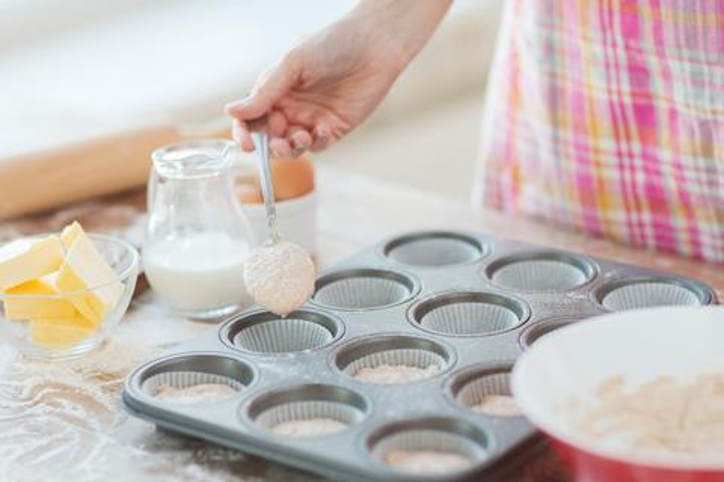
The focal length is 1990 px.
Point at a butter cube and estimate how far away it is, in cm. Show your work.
Pixel: (88, 277)
Opposite edges: (71, 226), (103, 318)
Apparent span = √((103 − 71)² + (318 − 226)²) = 97 px
True span ≈ 5.8 cm
Depth = focal length × true span / apparent span = 1990 × 5.8 / 97 = 119.0 cm
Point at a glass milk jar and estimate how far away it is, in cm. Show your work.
Pixel: (196, 231)
Opposite edges: (190, 142), (202, 318)
Apparent span = √((202 − 190)² + (318 − 142)²) = 176 px
True span ≈ 11.2 cm
Depth = focal length × true span / apparent span = 1990 × 11.2 / 176 = 126.6 cm
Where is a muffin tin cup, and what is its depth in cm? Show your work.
Pixel: (192, 377)
Opposite edges: (128, 381), (255, 372)
Apparent span = √((255 − 128)² + (381 − 372)²) = 127 px
True span ≈ 7.2 cm
Depth = focal length × true span / apparent span = 1990 × 7.2 / 127 = 112.8 cm
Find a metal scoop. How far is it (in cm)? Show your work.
Pixel: (266, 173)
Opposite edges: (258, 118), (275, 243)
Apparent span = √((275 − 258)² + (243 − 118)²) = 126 px
True span ≈ 7.8 cm
Depth = focal length × true span / apparent span = 1990 × 7.8 / 126 = 123.2 cm
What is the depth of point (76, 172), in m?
1.44
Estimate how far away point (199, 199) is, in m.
1.27
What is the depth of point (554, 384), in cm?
102.5
